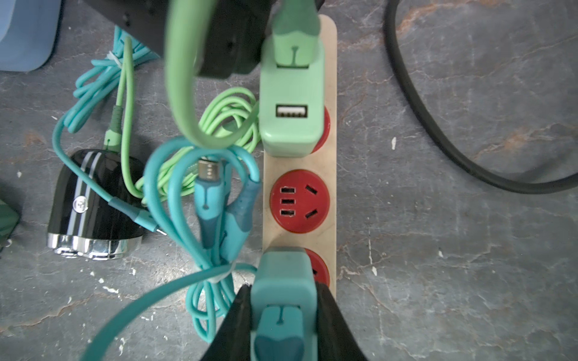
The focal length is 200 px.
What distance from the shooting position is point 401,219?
15.0cm

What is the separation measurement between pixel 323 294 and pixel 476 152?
0.505 feet

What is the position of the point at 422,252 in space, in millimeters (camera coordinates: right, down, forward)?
(102, 50, 148)

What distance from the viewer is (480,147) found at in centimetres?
14.8

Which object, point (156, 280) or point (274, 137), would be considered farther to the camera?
point (156, 280)

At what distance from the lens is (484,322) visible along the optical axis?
0.472 ft

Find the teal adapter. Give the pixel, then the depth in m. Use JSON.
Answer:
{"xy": [281, 269], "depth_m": 0.086}

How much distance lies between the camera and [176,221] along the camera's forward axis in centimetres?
7.7

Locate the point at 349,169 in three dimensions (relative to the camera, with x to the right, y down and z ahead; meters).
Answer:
(0.051, -0.007, 0.153)

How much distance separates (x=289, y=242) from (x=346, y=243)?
0.058 meters

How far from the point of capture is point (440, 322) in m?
0.146

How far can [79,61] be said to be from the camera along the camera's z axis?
0.556 feet

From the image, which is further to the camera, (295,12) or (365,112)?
(365,112)

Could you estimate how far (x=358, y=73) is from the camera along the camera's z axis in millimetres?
155

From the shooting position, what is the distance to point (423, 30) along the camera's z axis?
15.3 cm

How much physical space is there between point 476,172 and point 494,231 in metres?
0.042

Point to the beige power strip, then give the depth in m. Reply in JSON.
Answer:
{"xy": [332, 156], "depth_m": 0.115}

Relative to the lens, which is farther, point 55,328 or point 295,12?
point 55,328

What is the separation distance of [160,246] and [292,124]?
0.480 ft
